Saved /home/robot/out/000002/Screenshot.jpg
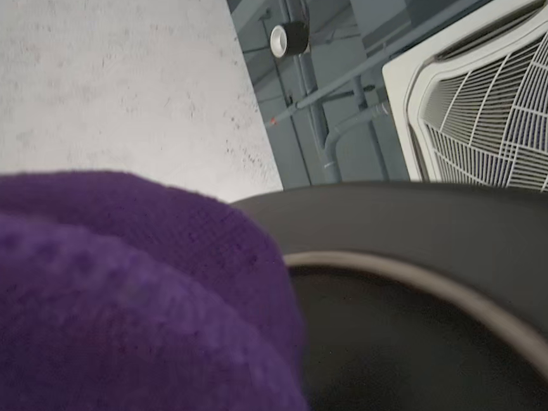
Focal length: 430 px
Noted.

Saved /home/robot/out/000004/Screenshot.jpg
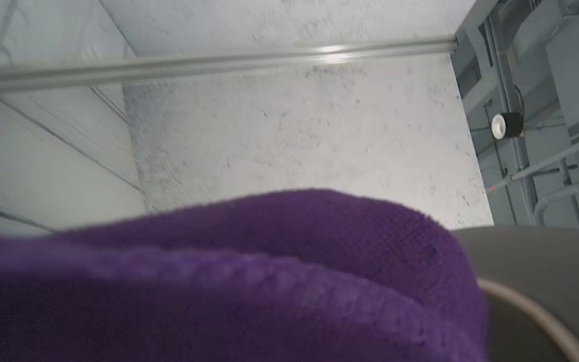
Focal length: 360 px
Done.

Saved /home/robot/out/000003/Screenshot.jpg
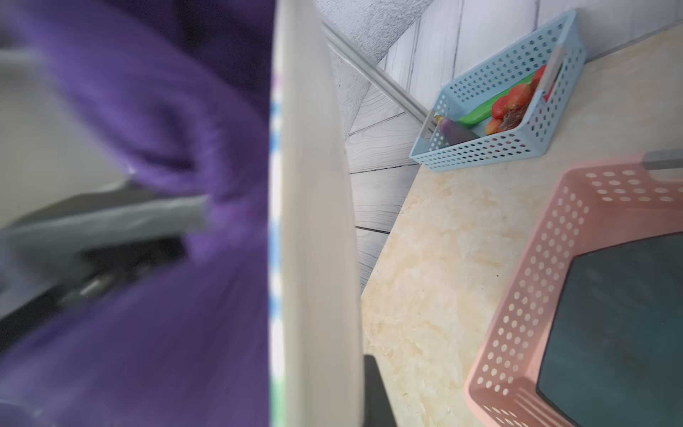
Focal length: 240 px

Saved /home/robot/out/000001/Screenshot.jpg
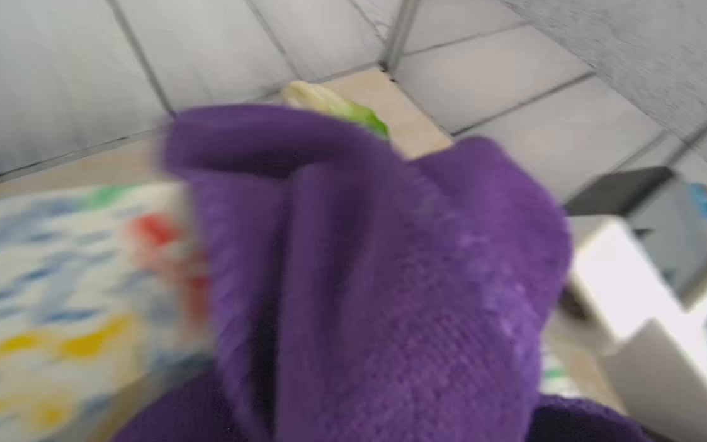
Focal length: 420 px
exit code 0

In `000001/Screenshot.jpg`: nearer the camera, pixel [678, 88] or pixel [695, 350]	pixel [695, 350]
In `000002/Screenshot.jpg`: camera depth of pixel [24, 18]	618 mm
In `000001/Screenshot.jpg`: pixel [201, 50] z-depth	581 mm
